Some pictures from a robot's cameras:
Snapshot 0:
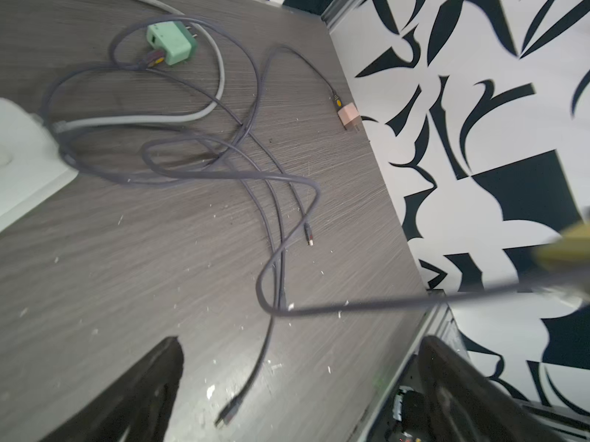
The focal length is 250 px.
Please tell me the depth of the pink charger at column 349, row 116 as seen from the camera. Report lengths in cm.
54.3cm

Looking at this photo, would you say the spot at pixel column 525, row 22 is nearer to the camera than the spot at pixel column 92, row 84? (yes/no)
no

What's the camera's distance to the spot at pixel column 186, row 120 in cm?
32.0cm

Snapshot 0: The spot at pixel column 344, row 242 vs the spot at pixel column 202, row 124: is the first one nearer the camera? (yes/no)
no

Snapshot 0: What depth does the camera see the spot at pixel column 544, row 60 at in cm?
41.7cm

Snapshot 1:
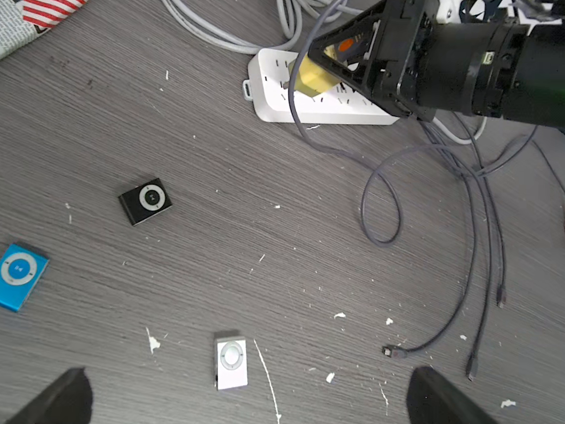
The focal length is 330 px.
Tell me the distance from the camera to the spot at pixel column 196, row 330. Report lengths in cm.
29.8cm

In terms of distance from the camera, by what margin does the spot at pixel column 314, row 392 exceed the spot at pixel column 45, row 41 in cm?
7.9cm

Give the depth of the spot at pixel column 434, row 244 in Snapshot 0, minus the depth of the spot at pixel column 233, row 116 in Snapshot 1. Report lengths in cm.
28.8cm

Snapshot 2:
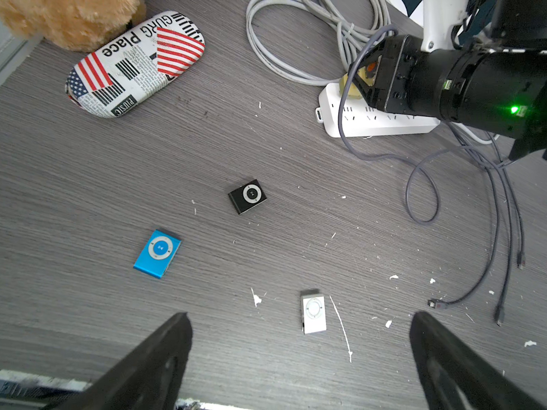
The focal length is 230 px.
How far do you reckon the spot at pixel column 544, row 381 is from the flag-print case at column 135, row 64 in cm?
76.1cm

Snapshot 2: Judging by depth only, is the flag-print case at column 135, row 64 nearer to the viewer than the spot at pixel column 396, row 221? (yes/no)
yes

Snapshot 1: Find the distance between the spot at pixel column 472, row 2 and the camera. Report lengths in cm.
27.1cm

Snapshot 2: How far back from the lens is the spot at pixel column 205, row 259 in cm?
27.2cm

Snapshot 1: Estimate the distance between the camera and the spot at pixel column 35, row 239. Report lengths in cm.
24.2cm

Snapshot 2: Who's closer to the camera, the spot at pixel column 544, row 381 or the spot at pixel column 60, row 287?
the spot at pixel column 60, row 287

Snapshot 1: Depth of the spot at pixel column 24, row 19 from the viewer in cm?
24.4cm

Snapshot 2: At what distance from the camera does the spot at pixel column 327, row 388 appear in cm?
27.5cm

